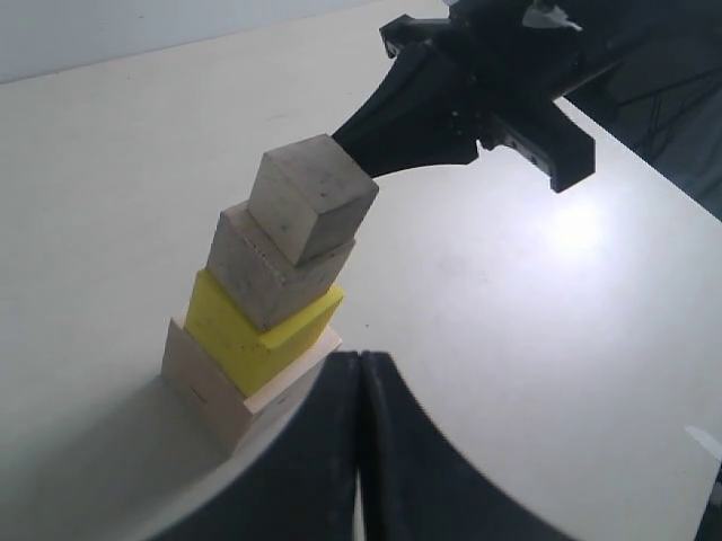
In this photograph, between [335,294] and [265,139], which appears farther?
[265,139]

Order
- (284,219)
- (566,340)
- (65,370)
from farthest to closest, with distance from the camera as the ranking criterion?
(566,340) → (65,370) → (284,219)

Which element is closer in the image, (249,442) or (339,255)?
(339,255)

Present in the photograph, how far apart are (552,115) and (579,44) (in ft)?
0.12

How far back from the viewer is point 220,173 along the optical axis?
1.757ft

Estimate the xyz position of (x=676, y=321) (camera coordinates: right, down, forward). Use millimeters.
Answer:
(356, 85, 629)

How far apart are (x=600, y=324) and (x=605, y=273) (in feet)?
0.26

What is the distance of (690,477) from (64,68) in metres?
0.70

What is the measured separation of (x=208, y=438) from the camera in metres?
0.38

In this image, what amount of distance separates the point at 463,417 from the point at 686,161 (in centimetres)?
185.0

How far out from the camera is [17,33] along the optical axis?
493mm

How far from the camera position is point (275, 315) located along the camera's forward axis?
281 millimetres

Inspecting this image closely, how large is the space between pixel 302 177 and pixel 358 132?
41 millimetres

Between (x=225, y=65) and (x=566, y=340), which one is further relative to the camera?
(x=225, y=65)

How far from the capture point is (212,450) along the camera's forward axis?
0.38 m

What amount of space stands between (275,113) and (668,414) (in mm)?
504

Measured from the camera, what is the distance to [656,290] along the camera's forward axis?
2.135ft

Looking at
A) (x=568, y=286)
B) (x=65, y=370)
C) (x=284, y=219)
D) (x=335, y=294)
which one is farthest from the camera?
(x=568, y=286)

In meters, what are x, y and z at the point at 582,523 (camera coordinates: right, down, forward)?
(0.175, 0.218, 0.439)

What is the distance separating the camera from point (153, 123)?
54.6 centimetres

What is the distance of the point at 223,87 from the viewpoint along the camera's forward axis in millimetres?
616

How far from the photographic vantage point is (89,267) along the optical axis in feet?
1.41

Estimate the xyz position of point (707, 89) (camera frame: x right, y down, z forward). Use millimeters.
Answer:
(1199, -537, 1926)
